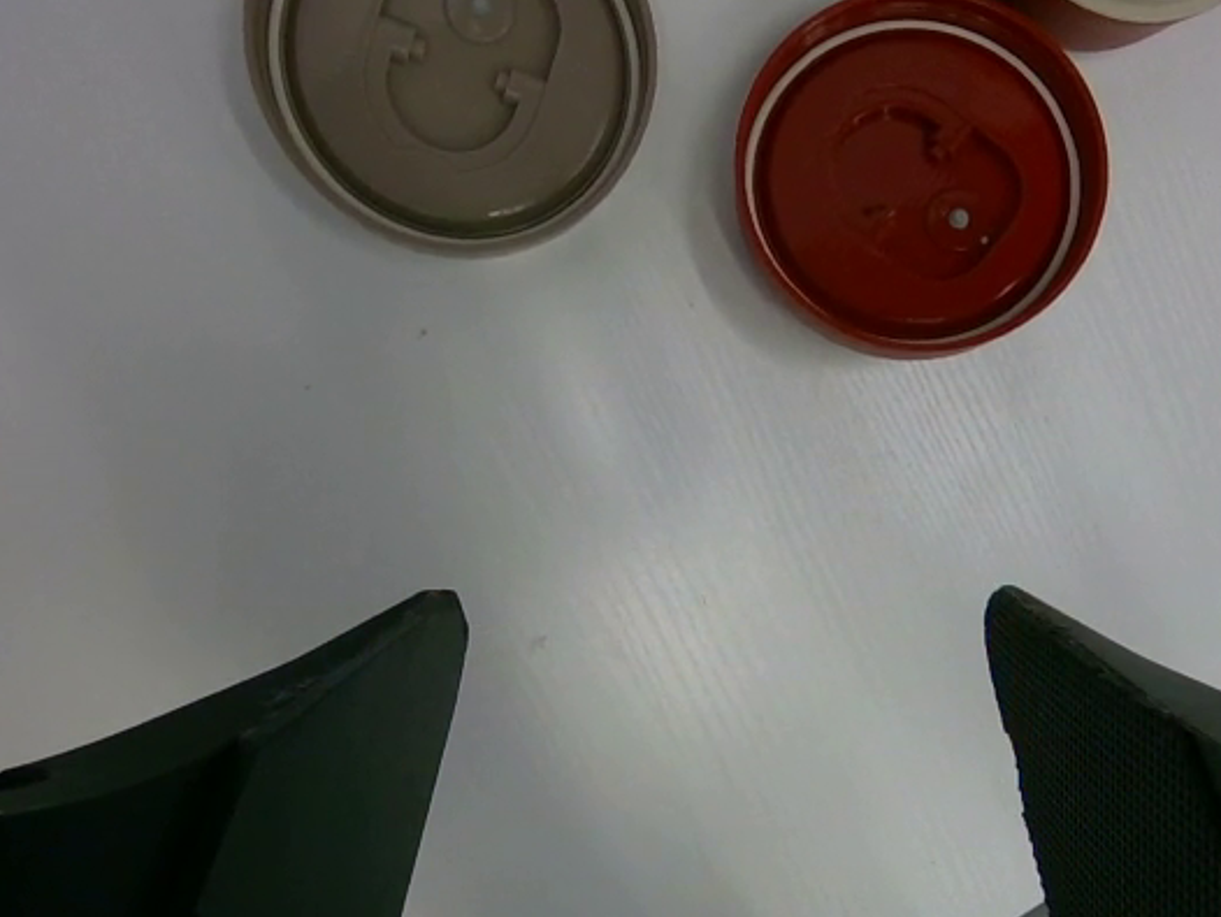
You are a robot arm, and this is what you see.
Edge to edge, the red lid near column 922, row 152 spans 4.6 in.
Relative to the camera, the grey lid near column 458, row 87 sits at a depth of 10.7 in.
